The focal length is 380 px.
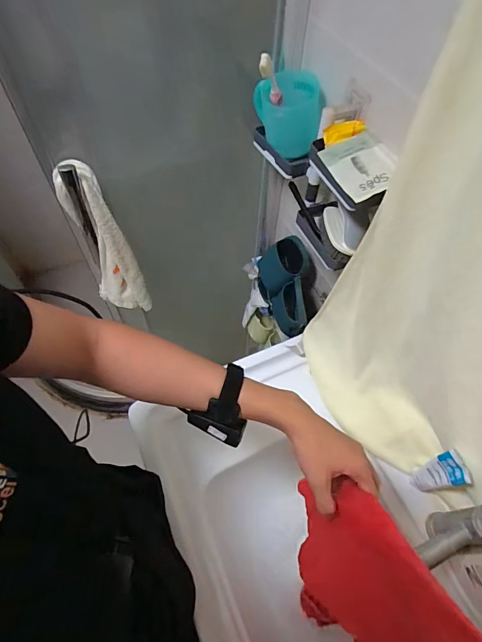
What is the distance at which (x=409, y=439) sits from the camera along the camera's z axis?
660 mm

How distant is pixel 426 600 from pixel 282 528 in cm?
44.0

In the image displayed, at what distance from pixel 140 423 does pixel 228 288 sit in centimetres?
51.8

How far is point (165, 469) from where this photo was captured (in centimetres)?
65.4

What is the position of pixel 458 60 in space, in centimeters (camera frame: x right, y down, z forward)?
(19.6, -23.5, 34.4)

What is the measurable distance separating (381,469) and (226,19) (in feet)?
2.458

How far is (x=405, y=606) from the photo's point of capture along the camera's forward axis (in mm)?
324

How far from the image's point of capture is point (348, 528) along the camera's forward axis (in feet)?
1.304

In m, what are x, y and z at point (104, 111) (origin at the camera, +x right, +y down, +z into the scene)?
(-0.335, -0.516, 0.939)

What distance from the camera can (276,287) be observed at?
0.907 meters

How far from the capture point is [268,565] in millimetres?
687

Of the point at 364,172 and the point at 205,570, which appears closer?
the point at 364,172

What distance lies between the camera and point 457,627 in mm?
283

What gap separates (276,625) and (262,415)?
474 mm

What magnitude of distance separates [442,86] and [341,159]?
0.163 m

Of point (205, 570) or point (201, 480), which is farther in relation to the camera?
point (201, 480)

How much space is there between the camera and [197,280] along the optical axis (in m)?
1.105

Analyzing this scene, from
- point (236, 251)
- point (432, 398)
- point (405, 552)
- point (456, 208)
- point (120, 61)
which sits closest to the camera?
point (405, 552)

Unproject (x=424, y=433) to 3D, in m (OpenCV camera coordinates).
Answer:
(0.311, 0.191, 0.646)

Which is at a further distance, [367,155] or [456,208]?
[367,155]

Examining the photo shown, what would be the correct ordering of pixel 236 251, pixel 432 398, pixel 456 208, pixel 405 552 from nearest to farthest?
pixel 405 552 < pixel 456 208 < pixel 432 398 < pixel 236 251

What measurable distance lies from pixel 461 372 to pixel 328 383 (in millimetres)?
302

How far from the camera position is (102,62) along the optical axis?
2.809 ft
